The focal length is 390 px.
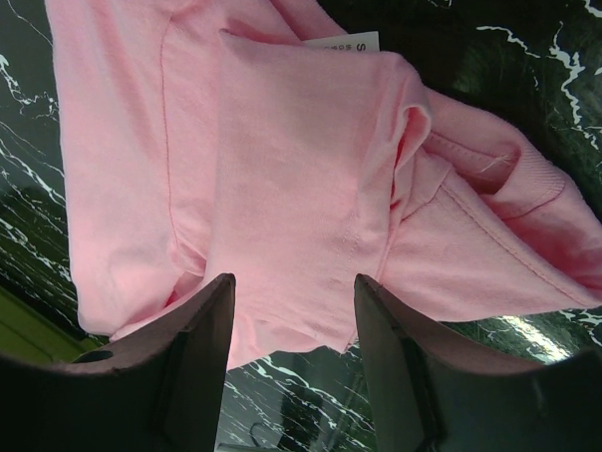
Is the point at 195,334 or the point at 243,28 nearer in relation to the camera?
the point at 195,334

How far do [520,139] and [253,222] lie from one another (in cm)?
12.9

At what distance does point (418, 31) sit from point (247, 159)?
8.5 cm

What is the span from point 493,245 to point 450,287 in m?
0.039

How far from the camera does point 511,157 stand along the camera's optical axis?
0.129m

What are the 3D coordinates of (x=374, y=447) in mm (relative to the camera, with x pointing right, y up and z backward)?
(81, -244, -425)

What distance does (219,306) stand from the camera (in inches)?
4.66

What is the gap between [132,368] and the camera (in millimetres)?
62

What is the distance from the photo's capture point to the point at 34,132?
0.282 m

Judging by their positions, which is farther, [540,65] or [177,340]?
[540,65]

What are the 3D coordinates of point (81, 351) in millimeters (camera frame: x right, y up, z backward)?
(-418, -239, -729)

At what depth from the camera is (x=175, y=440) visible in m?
0.078

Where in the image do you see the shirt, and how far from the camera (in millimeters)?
(294, 136), 155 millimeters

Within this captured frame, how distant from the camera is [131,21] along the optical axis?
0.487 ft

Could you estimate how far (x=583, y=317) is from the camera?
172mm

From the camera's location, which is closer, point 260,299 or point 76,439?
point 76,439

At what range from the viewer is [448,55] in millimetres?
124

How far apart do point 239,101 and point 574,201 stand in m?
0.122
